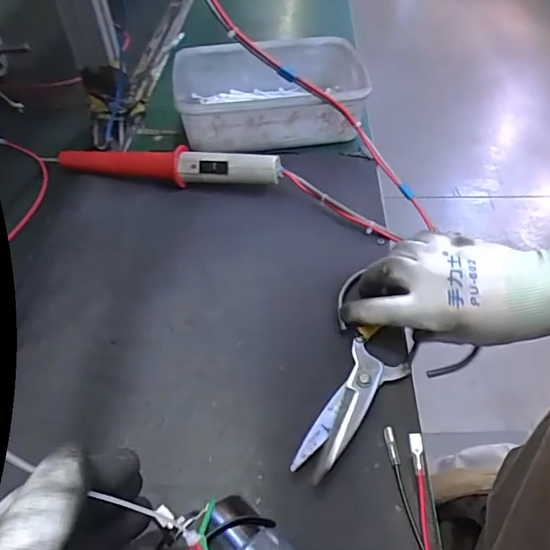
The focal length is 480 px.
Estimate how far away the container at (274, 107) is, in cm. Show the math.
Opposite edges: (174, 102), (371, 88)
Real span ≈ 24.5 cm
Span in the image = √((371 − 174)² + (102 − 88)²) = 197 px
Distance from the camera = focal length × real span / span in the image = 480 × 24.5 / 197 = 59.7 cm
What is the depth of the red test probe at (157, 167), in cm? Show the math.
Opposite edges: (62, 166), (281, 166)
Real span ≈ 23.8 cm
Span in the image = 281 − 62 = 219 px
Distance from the camera = focal length × real span / span in the image = 480 × 23.8 / 219 = 52.2 cm
